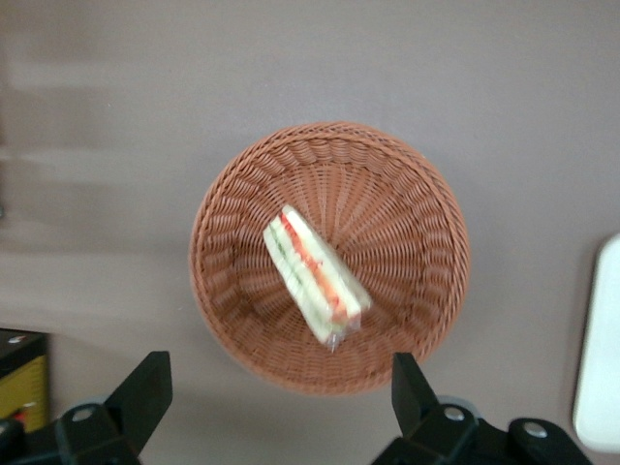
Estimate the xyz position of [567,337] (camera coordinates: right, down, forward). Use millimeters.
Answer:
(307, 121, 451)

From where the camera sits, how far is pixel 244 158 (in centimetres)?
38.2

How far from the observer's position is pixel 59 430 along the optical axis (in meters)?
0.098

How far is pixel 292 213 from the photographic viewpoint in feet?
1.298

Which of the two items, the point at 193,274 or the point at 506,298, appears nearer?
the point at 193,274

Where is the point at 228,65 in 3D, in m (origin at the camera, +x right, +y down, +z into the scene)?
(-0.096, -0.195, 0.424)

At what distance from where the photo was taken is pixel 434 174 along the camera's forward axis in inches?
14.69

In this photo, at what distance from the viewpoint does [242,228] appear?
438mm

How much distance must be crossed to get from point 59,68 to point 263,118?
244 millimetres

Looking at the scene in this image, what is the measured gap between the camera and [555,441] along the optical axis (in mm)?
91

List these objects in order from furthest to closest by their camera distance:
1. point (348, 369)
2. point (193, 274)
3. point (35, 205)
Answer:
point (35, 205) > point (348, 369) > point (193, 274)

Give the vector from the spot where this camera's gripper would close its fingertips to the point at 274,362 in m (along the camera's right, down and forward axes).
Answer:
(-0.031, 0.090, 0.264)

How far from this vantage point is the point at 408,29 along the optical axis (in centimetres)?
41.0

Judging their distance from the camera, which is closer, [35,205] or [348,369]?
[348,369]

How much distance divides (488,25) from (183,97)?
34.8 cm

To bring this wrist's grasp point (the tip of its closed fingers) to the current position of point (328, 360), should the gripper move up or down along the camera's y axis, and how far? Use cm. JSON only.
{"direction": "down", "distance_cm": 9.2}

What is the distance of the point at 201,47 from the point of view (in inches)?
16.64

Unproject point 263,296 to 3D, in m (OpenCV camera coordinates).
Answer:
(-0.059, 0.070, 0.445)

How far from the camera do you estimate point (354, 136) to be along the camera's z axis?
0.372m

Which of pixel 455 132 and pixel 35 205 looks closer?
pixel 455 132

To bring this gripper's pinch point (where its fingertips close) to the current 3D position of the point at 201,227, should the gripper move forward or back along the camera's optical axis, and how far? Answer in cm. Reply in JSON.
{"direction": "forward", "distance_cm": 22.9}

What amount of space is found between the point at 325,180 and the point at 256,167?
0.080m

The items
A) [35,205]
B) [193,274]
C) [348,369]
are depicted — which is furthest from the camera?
[35,205]

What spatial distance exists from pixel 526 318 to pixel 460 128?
0.240 meters

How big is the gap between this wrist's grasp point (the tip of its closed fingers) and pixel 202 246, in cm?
26.4

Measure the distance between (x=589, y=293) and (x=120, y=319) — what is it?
573mm

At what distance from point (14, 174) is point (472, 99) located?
54.7cm
